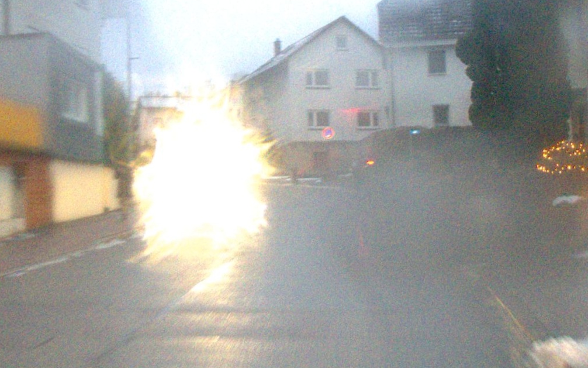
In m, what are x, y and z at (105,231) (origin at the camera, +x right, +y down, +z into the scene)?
(-4.04, 0.98, 20.13)

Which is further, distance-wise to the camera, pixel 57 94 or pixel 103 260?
pixel 57 94

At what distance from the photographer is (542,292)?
10.2 m

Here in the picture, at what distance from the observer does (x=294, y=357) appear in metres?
7.39

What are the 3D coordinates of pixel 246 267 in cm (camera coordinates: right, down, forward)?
(-66, 109, 1306)

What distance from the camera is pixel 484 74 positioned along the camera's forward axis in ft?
86.2

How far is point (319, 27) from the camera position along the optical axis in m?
71.2

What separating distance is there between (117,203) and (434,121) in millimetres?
22660

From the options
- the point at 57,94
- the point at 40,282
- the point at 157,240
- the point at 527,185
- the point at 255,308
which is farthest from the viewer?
the point at 527,185

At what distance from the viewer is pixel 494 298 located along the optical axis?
10201mm

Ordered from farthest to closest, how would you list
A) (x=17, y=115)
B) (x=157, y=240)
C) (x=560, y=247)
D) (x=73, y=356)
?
1. (x=17, y=115)
2. (x=157, y=240)
3. (x=560, y=247)
4. (x=73, y=356)

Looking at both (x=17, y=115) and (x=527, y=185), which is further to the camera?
(x=527, y=185)

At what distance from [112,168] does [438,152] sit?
723 inches

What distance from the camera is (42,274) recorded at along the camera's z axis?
515 inches

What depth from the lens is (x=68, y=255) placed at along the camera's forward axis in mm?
15808

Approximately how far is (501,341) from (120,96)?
32940mm

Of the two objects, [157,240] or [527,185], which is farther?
[527,185]

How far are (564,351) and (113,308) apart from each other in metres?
4.92

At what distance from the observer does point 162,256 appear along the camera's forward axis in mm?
15551

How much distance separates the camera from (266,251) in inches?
613

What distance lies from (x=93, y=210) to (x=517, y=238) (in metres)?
13.7

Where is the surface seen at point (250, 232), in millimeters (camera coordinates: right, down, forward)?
(-889, 935, 19150)

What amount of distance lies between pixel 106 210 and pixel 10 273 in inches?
545
